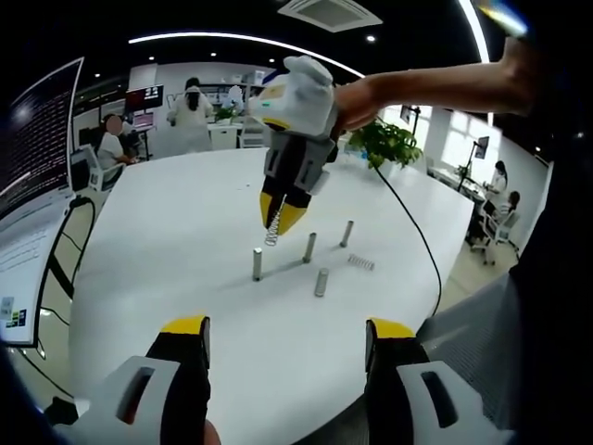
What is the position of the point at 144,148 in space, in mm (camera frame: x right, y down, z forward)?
(-3322, -1858, 3207)

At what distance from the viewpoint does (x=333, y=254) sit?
1.235 ft

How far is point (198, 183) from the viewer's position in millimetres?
594

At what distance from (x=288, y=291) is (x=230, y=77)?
6062 millimetres

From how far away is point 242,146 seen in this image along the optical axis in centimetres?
284.3

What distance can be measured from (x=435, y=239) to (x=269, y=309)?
535mm

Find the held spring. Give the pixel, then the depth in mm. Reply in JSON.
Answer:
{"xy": [271, 233], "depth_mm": 258}

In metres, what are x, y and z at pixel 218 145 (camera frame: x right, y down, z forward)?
(-1.130, -1.328, 2.672)

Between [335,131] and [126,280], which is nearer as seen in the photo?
[335,131]

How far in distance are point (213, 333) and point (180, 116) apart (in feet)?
8.338

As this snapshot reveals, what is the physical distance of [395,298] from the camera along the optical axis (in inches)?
11.50

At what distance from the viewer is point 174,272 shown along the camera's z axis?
0.280 meters

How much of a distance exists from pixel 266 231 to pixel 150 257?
0.244m

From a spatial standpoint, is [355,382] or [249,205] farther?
[249,205]

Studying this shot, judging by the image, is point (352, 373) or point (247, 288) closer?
point (352, 373)

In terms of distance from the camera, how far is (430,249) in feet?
1.432

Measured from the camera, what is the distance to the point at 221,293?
266 millimetres

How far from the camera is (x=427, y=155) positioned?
4.141m
